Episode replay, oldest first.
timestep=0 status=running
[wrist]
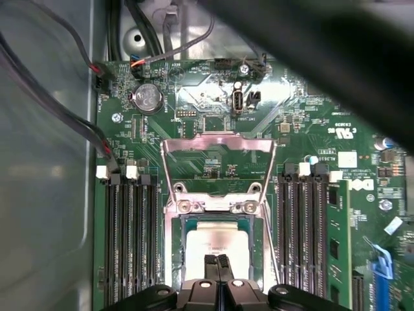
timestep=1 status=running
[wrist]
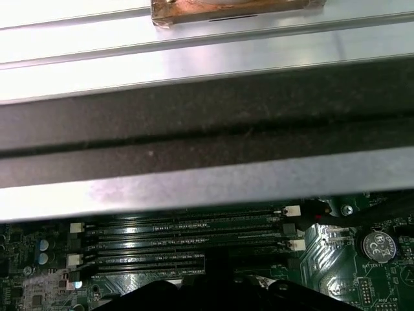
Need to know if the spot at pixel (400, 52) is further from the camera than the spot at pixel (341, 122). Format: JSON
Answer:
{"result": true}
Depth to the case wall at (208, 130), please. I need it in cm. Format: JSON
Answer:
{"result_cm": 3.7}
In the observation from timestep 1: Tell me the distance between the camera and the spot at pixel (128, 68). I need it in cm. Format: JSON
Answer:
{"result_cm": 23.7}
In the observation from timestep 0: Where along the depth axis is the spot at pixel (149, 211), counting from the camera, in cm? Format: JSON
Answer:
{"result_cm": 18.4}
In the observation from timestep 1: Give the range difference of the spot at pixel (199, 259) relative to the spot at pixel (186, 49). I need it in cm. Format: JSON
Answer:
{"result_cm": -6.1}
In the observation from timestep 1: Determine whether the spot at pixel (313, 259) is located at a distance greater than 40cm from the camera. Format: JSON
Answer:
{"result": false}
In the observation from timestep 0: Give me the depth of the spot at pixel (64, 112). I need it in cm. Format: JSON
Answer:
{"result_cm": 12.3}
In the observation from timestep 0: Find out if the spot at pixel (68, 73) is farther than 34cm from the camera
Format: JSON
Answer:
{"result": false}
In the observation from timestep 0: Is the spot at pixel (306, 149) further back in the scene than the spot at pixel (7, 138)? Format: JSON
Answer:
{"result": true}
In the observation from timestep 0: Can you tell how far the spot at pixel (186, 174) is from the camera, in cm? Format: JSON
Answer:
{"result_cm": 18.7}
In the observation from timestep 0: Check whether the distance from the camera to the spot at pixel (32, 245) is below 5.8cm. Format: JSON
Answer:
{"result": false}
